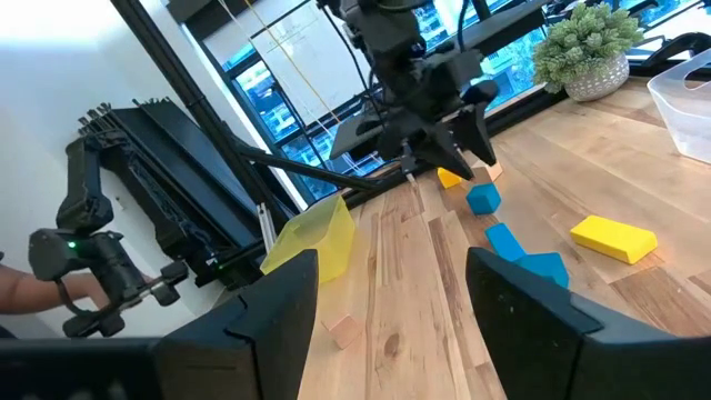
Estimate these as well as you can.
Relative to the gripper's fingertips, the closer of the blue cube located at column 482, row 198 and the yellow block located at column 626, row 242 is the yellow block.
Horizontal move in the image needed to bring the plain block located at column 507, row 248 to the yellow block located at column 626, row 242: right.
